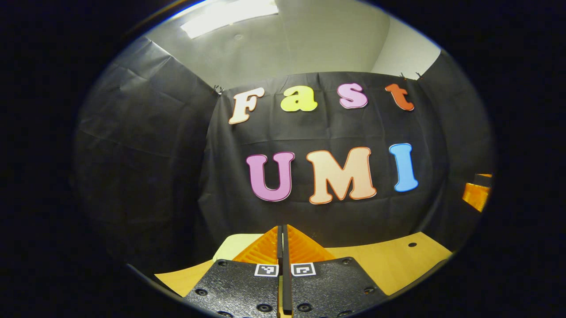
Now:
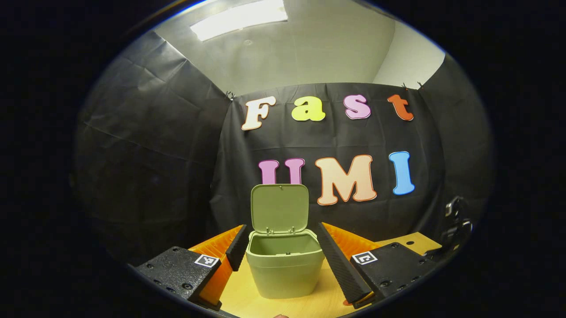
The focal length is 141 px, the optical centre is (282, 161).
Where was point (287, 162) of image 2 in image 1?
[276, 157]
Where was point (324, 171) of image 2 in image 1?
[317, 165]
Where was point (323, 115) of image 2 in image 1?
[315, 104]
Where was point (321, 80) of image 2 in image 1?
[314, 70]
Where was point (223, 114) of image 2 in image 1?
[210, 108]
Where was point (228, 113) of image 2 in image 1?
[216, 108]
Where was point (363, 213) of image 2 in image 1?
[361, 212]
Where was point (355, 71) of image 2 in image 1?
[351, 63]
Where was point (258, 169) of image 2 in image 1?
[246, 165]
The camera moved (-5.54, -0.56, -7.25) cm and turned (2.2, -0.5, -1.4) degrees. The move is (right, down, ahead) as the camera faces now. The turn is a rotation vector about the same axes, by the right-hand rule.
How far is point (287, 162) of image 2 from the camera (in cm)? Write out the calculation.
In image 1: (276, 157)
Lens distortion: small
Corrected for the turn = (276, 157) rotated by (-2.2, 0.5, 1.4) degrees = (277, 162)
Parallax in x = 277 - 287 = -10 px
Pixels from centre = 277 - 282 = -5 px
Depth = (focal length * move right - pixels from centre * move ahead) / parallax = (141 * (-5.54) - (-5) * (-7.25)) / (-10) = (-781.14 - 36.25) / (-10) = -817.39 / (-10) = 81.7 cm
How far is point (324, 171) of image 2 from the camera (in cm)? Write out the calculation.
In image 1: (317, 165)
Lens distortion: small
Corrected for the turn = (317, 165) rotated by (-2.2, 0.5, 1.4) degrees = (318, 171)
Parallax in x = 318 - 324 = -6 px, too small to triangulate
Depth: about 74.8 cm
